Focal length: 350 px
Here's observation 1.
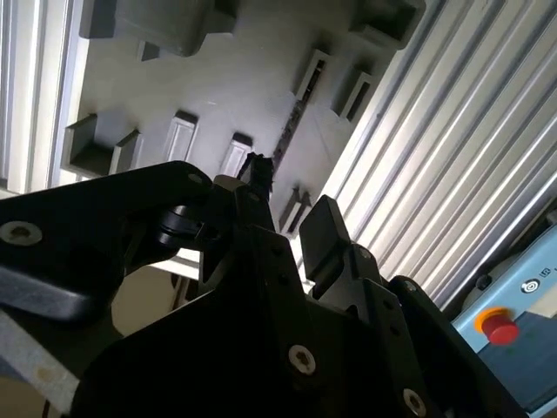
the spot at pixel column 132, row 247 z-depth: 8.8 cm.
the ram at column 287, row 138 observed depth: 28.0 cm.
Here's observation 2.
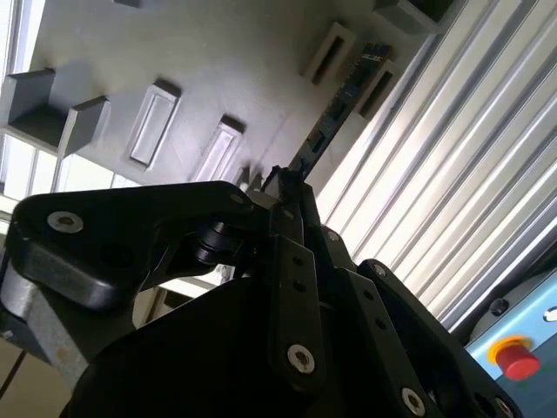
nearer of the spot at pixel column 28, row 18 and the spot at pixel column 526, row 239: The spot at pixel column 28, row 18.
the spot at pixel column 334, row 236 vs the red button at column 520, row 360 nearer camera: The spot at pixel column 334, row 236.
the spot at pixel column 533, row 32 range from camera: 22.1 cm.
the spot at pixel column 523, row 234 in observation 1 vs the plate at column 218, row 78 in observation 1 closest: The plate at column 218, row 78 in observation 1.
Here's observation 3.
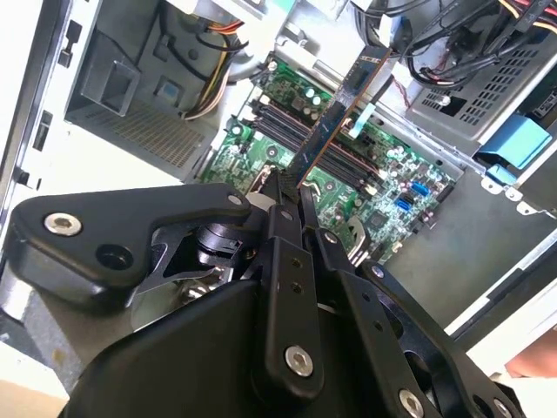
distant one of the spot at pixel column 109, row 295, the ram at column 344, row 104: The ram at column 344, row 104.
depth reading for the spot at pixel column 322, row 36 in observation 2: 21.1 cm.
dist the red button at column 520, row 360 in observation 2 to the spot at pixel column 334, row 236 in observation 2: 25.8 cm.
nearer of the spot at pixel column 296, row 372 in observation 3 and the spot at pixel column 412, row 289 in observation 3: The spot at pixel column 296, row 372 in observation 3.
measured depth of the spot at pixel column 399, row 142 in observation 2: 25.1 cm.
